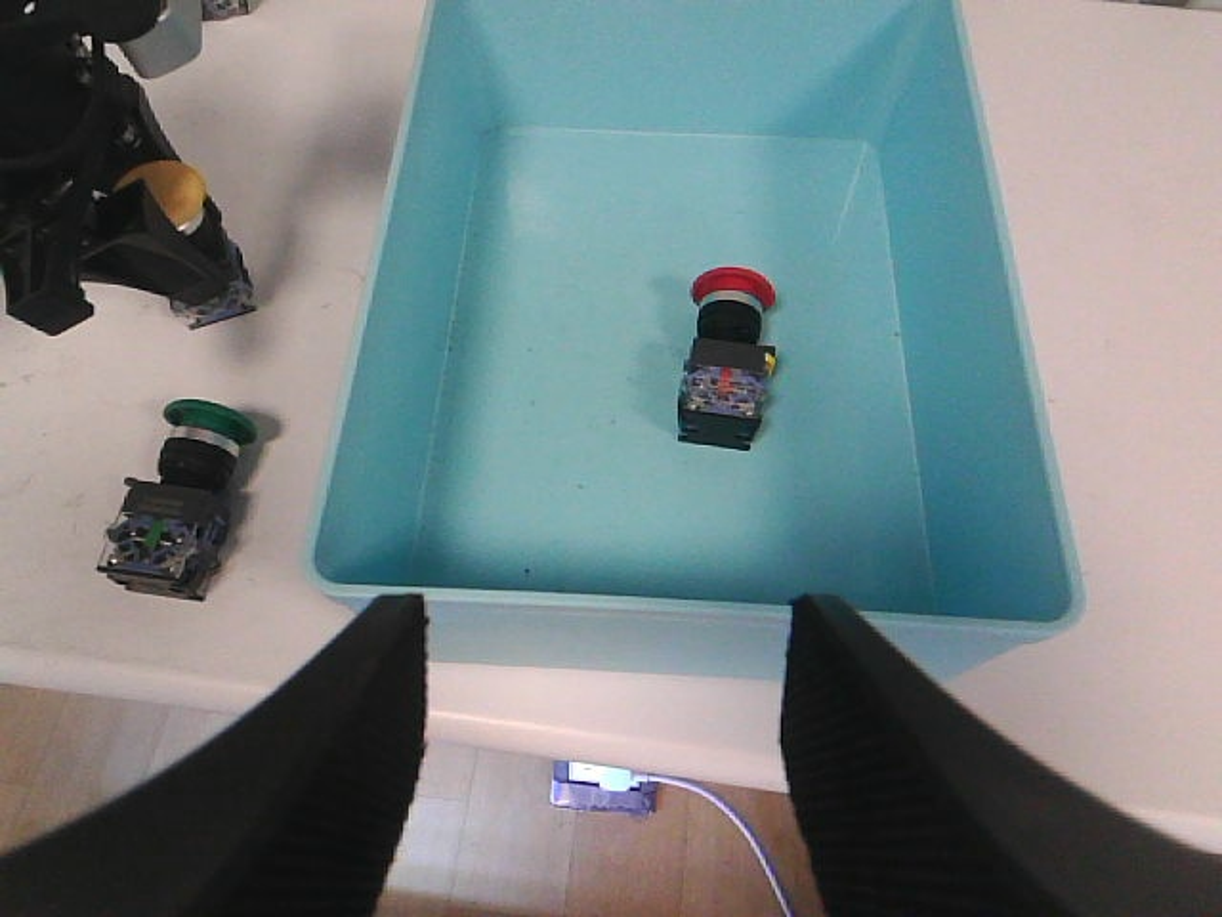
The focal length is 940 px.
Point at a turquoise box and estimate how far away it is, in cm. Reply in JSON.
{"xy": [365, 409], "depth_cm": 33.1}
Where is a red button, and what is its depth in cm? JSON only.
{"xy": [730, 352], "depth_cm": 40.6}
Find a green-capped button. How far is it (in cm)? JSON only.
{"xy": [182, 497], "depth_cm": 37.3}
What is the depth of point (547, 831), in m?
1.074
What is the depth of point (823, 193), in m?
0.493
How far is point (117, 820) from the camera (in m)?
0.068
